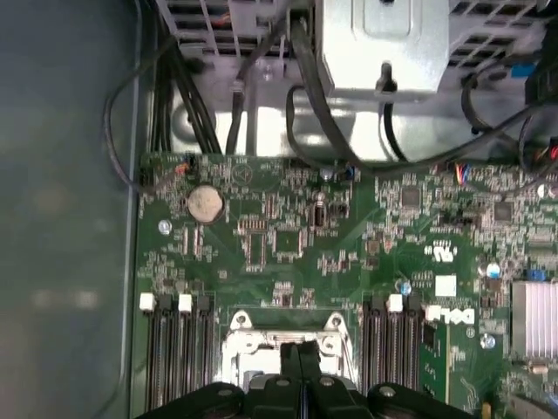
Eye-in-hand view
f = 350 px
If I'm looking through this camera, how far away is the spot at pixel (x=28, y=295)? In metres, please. I'd estimate 0.114 metres.
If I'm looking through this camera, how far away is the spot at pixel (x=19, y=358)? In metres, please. I'd estimate 0.111 metres.
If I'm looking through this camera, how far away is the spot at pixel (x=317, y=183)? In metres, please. I'd estimate 0.208 metres.
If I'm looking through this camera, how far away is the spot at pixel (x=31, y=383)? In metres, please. I'd estimate 0.117 metres.
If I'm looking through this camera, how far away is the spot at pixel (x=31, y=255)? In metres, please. I'd estimate 0.115 metres.
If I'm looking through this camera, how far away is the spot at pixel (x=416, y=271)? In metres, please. I'd estimate 0.207 metres.
